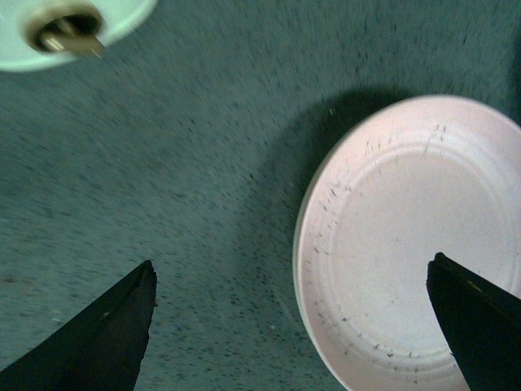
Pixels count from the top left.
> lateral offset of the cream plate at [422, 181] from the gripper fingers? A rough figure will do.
0.12 meters right.
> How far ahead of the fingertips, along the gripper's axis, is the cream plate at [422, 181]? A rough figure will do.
~0.16 meters.
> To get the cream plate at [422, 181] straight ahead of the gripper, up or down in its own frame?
Down.
